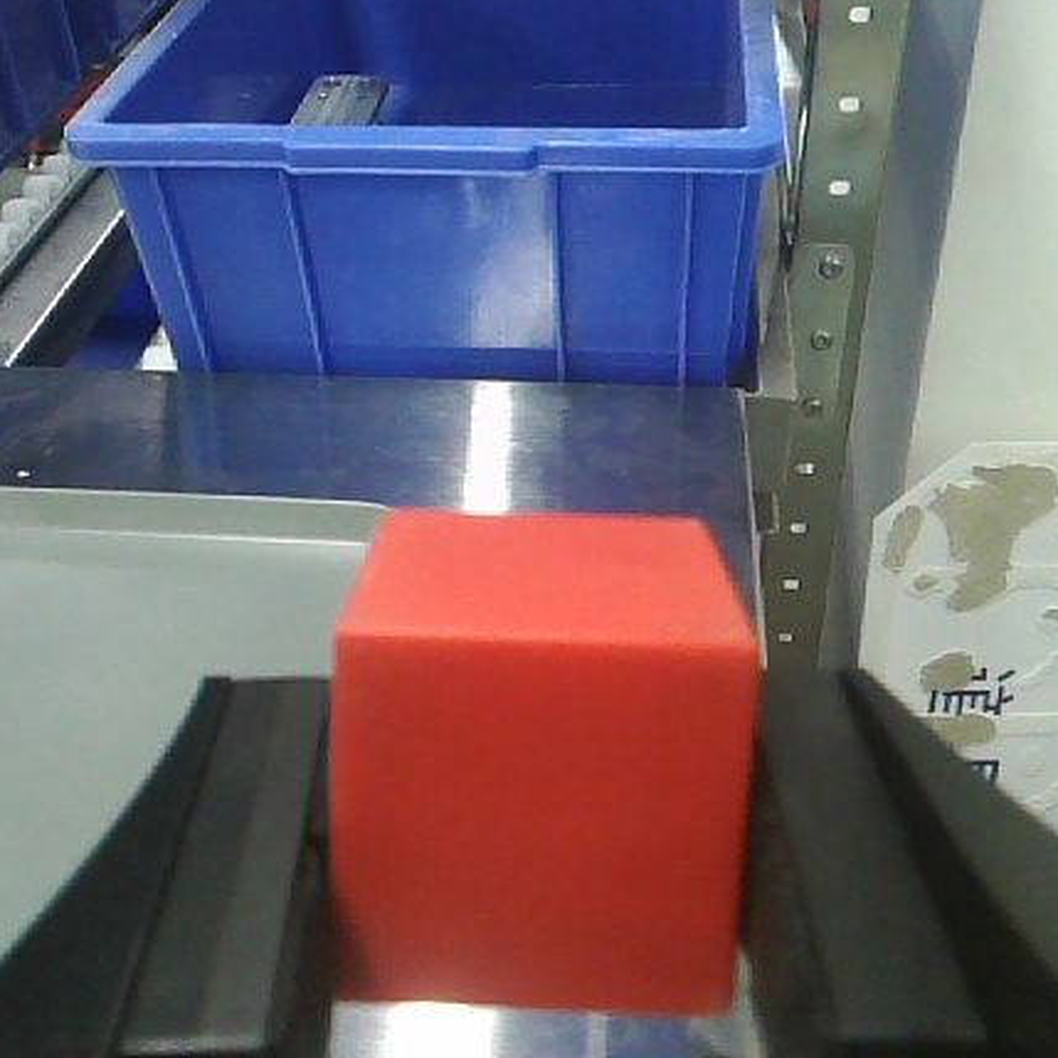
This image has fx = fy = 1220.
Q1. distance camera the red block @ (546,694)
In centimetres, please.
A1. 9.2cm

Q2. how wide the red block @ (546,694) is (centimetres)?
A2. 3.3cm

